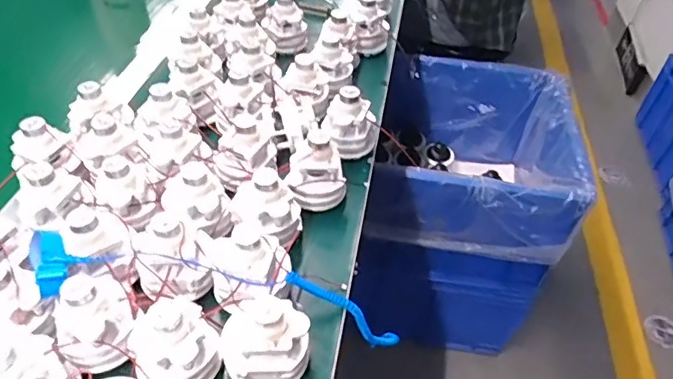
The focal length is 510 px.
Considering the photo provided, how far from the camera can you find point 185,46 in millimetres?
672

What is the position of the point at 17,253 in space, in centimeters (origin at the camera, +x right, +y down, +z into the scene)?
(-28.9, 5.7, 46.4)

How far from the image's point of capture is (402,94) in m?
1.230

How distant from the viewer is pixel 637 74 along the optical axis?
2.486m

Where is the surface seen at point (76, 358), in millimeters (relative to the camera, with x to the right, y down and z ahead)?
(-211, 136, 415)

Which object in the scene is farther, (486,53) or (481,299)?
(486,53)

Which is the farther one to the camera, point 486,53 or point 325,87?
point 486,53

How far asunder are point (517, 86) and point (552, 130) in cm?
17.5

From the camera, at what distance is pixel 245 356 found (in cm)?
40.4

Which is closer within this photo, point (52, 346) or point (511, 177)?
point (52, 346)

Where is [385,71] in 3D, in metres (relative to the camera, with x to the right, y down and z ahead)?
(0.081, -0.194, 0.842)

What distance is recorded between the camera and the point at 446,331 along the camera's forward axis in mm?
1248

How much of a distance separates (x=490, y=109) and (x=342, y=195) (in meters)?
0.821

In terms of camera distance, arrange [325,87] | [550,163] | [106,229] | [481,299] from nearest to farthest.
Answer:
[106,229], [325,87], [550,163], [481,299]

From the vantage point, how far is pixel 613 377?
1346 mm

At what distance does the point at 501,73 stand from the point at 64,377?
3.651ft

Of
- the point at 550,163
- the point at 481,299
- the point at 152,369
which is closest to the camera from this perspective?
the point at 152,369

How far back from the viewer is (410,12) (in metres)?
1.459

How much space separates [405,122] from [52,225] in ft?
3.083

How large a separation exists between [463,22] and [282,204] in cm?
116.8

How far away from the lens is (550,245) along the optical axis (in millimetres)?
963

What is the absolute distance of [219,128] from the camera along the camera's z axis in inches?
25.74

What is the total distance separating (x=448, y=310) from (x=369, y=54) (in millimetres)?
658
